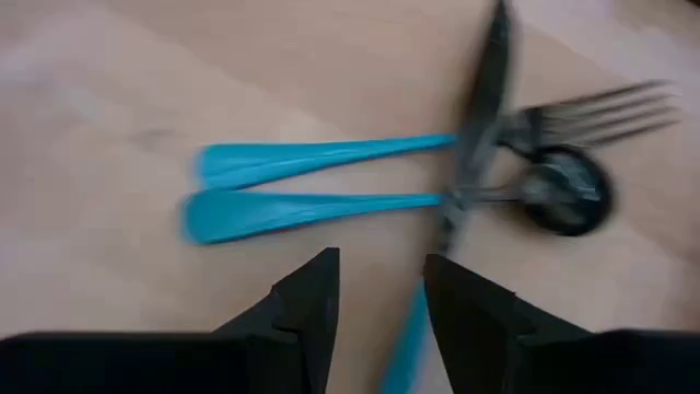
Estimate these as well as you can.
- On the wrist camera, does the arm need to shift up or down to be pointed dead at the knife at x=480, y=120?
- Up
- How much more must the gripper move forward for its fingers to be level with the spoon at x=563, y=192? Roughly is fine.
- Approx. 5 cm
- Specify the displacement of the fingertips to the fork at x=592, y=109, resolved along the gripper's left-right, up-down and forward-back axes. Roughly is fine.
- 11 cm to the right, then 4 cm up, then 8 cm forward
